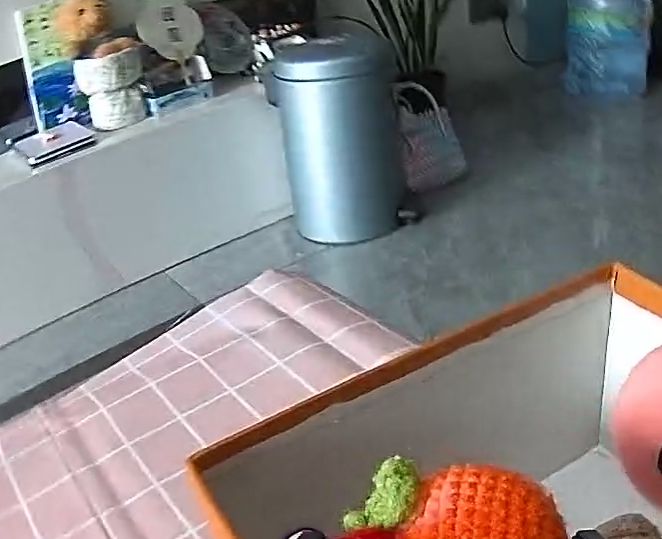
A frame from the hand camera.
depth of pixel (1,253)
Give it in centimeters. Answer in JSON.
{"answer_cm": 129.1}

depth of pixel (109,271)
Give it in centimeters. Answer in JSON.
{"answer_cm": 143.1}

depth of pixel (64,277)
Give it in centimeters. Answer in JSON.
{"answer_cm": 138.3}

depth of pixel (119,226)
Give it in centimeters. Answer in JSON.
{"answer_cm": 141.9}

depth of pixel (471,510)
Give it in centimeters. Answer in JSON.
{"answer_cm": 11.6}

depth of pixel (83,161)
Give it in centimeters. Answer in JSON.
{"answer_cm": 133.7}

